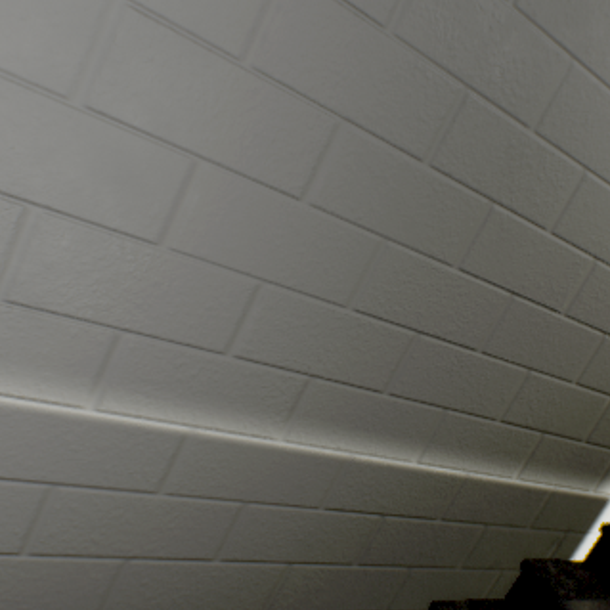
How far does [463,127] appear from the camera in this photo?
1176mm

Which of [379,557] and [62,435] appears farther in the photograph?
[379,557]

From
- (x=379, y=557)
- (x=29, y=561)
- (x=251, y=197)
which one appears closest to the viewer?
(x=251, y=197)

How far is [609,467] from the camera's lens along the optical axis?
6.30 feet

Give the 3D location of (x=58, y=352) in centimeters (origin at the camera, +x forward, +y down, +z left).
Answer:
(110, 8, 41)

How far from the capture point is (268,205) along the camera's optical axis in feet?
3.64

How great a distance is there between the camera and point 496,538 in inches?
72.7

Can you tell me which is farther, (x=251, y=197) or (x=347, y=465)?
(x=347, y=465)

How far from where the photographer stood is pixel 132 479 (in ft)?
4.16

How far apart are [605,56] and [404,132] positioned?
0.50 m

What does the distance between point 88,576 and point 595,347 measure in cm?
135

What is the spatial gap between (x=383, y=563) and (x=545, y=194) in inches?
42.4

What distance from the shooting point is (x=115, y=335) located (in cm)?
112

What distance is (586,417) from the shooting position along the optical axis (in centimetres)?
175

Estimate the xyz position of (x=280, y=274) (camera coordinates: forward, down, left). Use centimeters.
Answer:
(118, -6, 4)

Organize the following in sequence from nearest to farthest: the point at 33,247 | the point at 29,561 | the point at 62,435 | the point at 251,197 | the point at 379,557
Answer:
the point at 33,247 < the point at 251,197 < the point at 62,435 < the point at 29,561 < the point at 379,557

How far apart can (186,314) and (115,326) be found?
12 centimetres

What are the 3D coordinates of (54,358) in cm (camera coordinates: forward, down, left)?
(110, 9, 42)

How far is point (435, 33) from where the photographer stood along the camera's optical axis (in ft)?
3.51

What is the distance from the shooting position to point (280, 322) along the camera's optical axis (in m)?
1.23

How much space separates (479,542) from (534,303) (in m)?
0.80

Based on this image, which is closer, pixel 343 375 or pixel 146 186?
pixel 146 186

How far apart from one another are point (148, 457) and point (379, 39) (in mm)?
903
